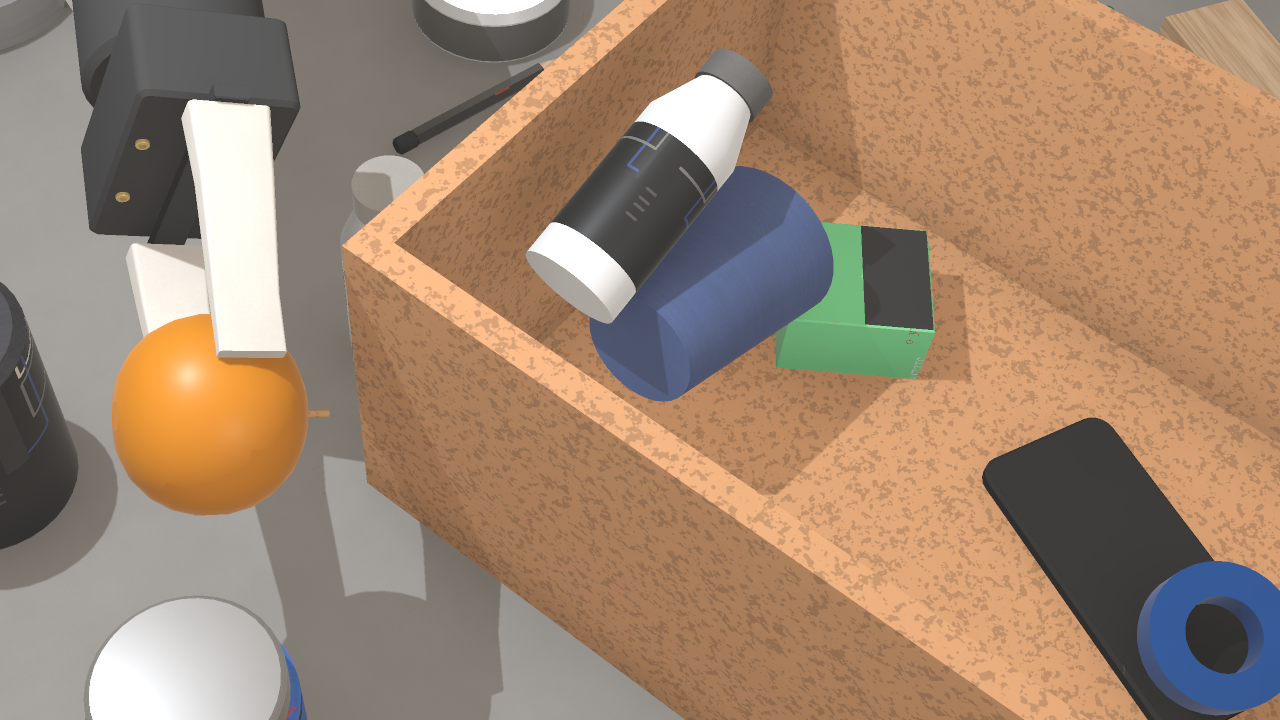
Question: Estimate depth: the pencil at 467,109.
Answer: 0.841 meters.

Question: In this picture, how far from the camera is the box at 867,307?
Answer: 0.748 meters.

Question: Camera-to-bottle at 650,188 range?
Answer: 0.636 meters.

